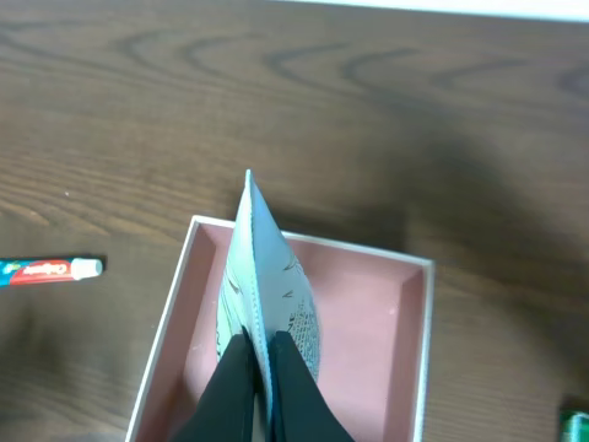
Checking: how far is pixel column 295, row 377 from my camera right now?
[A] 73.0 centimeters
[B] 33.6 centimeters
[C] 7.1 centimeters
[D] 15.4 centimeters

[C] 7.1 centimeters

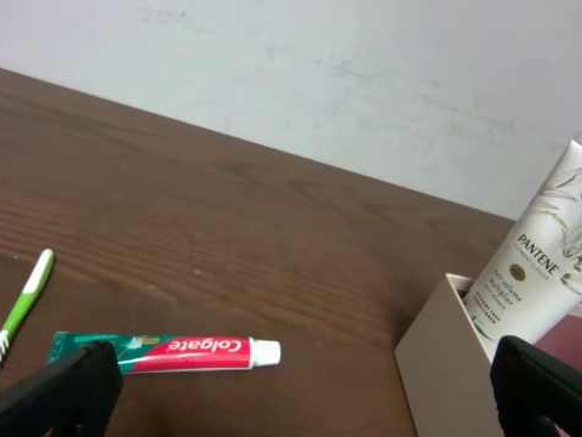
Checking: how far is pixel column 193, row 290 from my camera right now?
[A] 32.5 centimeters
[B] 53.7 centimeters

[A] 32.5 centimeters

